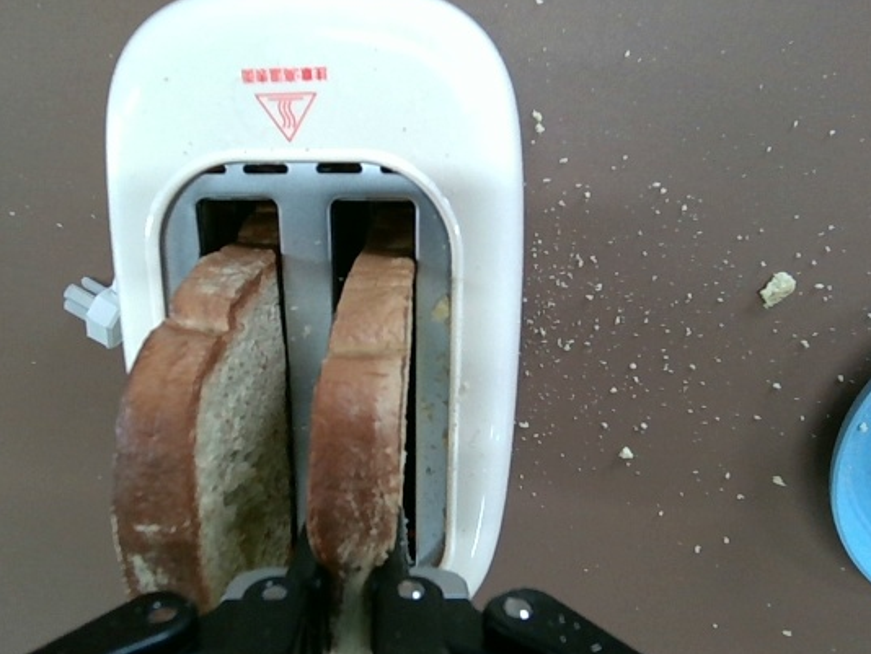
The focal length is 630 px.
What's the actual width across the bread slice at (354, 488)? 0.8 inches.
